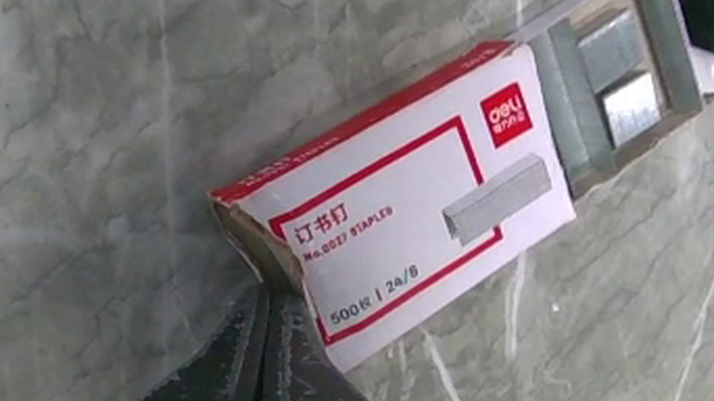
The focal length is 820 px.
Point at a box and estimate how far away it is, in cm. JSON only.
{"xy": [395, 211], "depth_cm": 14.8}
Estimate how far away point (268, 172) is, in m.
0.144
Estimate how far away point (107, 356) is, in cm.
14.2
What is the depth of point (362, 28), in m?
0.154
